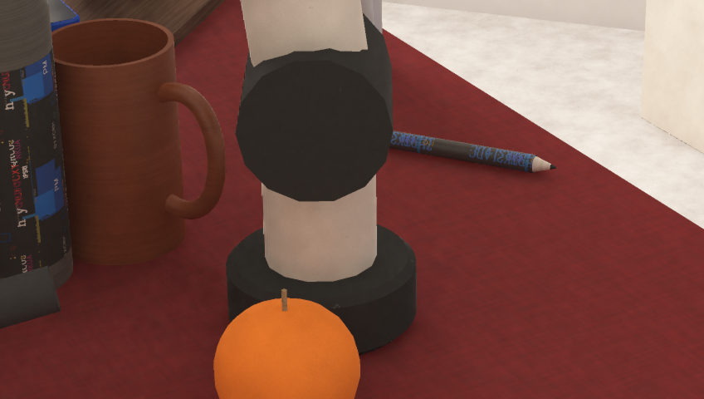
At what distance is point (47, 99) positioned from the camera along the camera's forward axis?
3.201 feet

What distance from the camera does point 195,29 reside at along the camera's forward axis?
1.351 m

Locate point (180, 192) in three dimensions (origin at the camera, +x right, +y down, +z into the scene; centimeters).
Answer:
(-9.3, -0.4, 105.1)

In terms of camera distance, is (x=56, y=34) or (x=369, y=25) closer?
(x=369, y=25)

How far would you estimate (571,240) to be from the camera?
1.055 m

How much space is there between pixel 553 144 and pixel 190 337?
302mm

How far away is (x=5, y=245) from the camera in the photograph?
0.989 meters

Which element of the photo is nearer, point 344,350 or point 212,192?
point 344,350

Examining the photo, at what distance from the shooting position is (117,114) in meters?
1.001

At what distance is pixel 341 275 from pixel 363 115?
0.093 metres

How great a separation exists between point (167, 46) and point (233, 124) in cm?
19.5

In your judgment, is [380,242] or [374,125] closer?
[374,125]

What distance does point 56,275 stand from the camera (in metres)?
1.014

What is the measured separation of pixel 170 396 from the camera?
0.919 m

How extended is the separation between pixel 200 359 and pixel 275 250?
65 millimetres

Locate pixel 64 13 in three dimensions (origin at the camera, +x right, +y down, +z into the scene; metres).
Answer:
(-0.199, -0.128, 1.332)

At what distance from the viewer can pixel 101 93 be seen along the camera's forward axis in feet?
3.263

